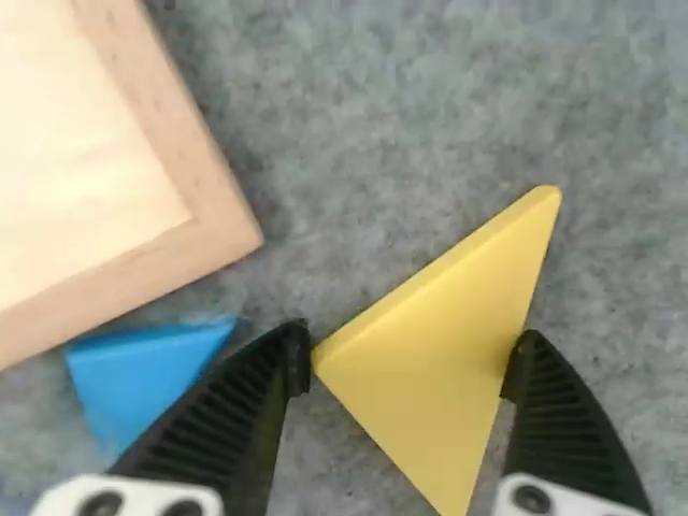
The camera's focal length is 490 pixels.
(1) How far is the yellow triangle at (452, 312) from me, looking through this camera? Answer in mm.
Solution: 114mm
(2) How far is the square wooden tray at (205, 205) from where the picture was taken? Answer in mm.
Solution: 98mm
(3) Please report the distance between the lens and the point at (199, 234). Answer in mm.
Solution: 100mm
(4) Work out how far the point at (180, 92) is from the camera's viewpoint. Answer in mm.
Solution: 91mm
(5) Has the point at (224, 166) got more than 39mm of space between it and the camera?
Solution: yes
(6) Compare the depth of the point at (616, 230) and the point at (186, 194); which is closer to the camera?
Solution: the point at (186, 194)
